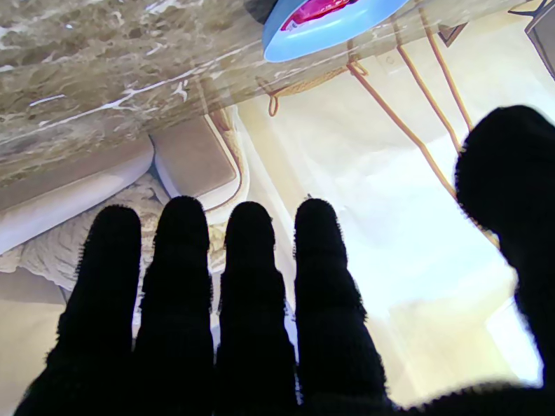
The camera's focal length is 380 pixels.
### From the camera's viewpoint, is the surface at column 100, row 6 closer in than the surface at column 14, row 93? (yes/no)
Yes.

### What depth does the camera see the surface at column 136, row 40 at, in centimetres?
23.4 cm.

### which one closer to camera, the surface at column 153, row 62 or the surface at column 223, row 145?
The surface at column 153, row 62.

